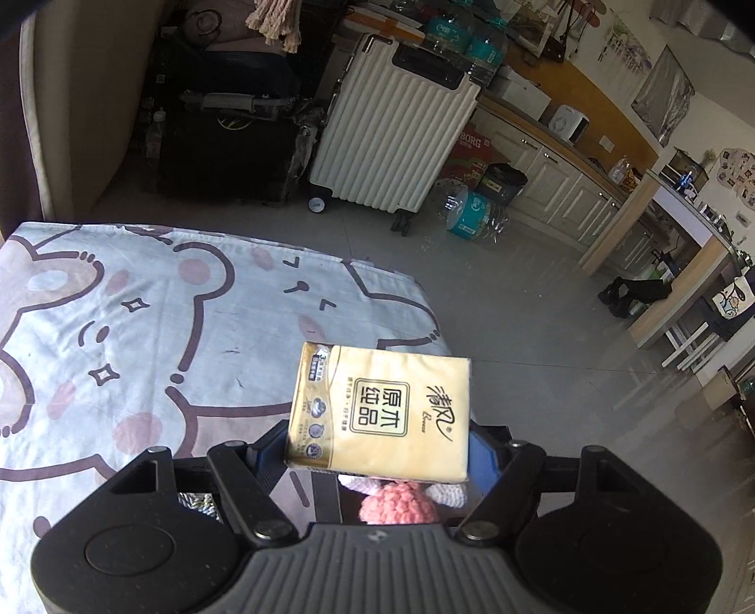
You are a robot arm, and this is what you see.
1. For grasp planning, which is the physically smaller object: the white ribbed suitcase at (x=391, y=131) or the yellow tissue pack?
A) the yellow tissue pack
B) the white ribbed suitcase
A)
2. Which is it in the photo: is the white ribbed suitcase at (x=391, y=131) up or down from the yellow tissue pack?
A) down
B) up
B)
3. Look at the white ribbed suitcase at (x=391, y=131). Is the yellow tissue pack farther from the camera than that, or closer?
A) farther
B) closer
B)
